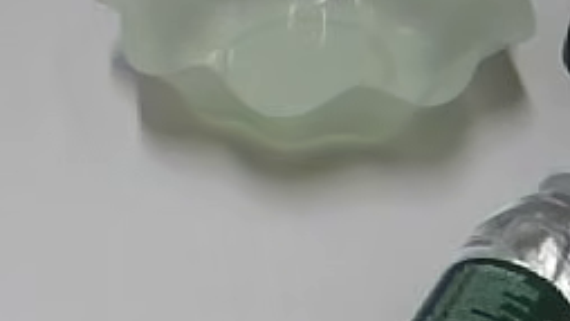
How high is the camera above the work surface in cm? 35.0 cm.
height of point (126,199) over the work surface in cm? 0.0 cm.
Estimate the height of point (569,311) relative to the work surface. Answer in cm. 4.5 cm.
